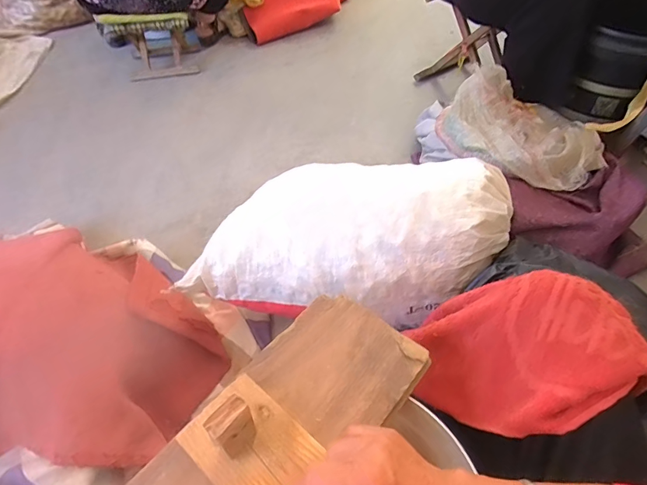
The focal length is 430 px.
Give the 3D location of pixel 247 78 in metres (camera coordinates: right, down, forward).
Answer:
(-0.269, -0.590, 1.550)

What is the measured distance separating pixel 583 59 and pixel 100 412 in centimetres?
122.6

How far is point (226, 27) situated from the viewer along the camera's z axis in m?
1.735

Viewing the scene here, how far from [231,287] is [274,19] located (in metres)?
1.345

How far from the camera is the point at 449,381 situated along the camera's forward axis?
543 millimetres

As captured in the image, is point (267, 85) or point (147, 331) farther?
point (267, 85)

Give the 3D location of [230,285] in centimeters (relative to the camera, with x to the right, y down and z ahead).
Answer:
(-16.3, 7.5, 76.2)

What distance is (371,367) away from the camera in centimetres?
48.5

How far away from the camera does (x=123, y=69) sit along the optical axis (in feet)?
5.145

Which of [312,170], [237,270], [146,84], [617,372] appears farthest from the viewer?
[146,84]

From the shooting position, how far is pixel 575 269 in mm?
661

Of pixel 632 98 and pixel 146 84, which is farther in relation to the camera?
pixel 146 84

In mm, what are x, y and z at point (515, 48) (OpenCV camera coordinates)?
(529, -535, 1137)

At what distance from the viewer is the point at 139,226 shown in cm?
107.7

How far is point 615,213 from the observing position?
87.3 cm

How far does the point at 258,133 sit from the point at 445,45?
81.4cm

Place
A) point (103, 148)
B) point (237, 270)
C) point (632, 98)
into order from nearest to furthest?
point (237, 270)
point (632, 98)
point (103, 148)

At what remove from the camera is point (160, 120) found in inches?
53.35

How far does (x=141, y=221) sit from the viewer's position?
1.086 meters

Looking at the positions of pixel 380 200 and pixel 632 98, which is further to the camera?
pixel 632 98

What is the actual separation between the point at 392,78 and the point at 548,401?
1361 millimetres

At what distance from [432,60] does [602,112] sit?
689 mm

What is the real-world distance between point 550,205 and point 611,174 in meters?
0.192
